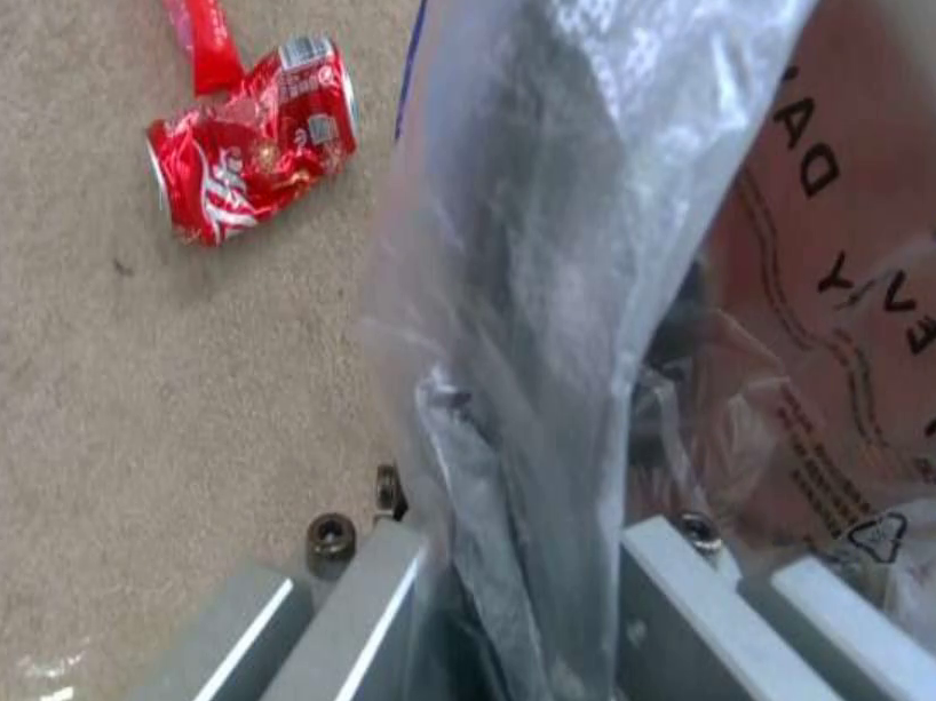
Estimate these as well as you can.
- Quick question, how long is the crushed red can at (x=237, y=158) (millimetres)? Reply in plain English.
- About 129mm, I think.
